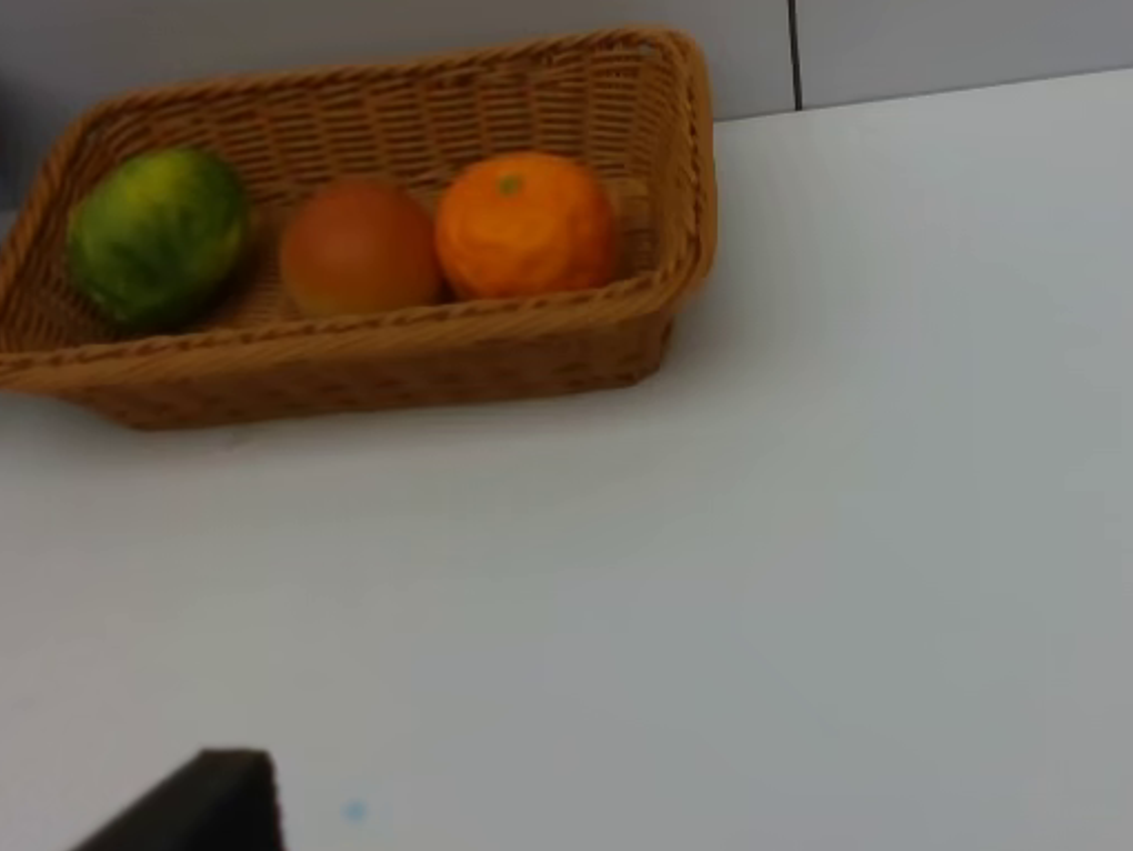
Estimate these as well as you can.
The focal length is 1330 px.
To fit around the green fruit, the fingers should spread eight centimetres.
